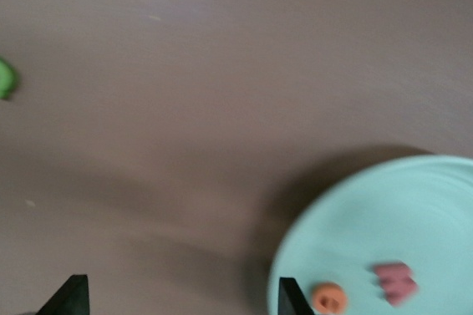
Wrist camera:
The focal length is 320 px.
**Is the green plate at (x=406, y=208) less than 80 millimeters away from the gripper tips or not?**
no

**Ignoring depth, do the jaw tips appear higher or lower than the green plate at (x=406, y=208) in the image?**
lower

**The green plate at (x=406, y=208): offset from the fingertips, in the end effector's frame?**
right by 153 millimeters, up by 22 millimeters and forward by 66 millimeters

